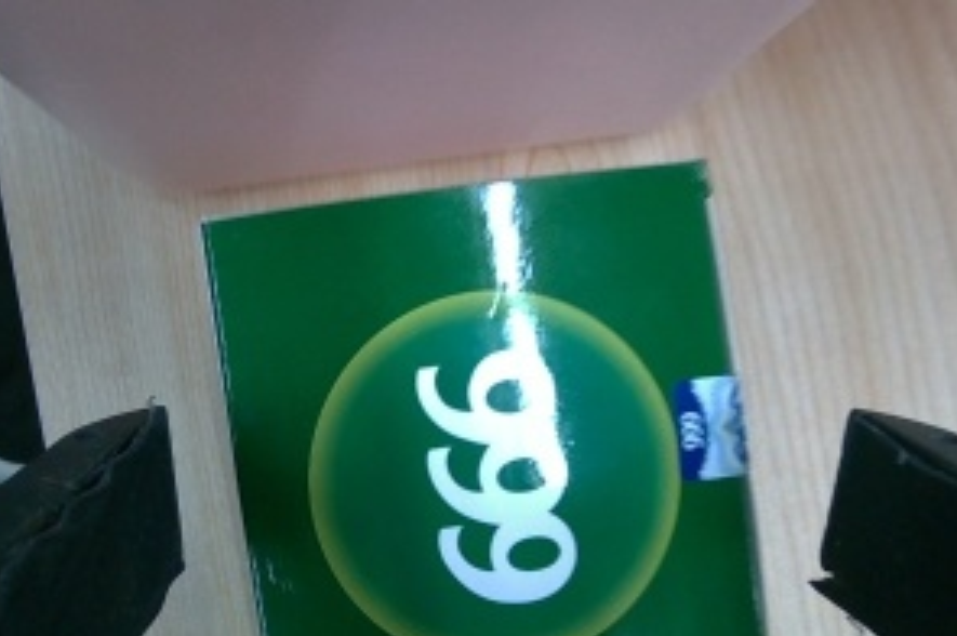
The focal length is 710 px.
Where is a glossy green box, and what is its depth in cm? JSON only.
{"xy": [481, 391], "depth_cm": 10.3}
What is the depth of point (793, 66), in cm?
18.6
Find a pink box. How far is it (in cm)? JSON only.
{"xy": [225, 92], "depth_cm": 11.9}
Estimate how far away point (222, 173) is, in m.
0.159
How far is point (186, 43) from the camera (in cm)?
10.1
